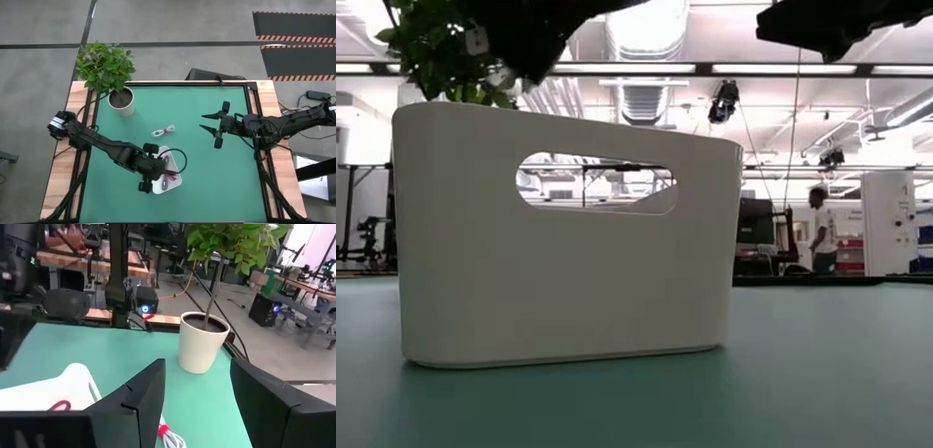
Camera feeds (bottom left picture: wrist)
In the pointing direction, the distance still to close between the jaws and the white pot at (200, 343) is 36.9 cm.
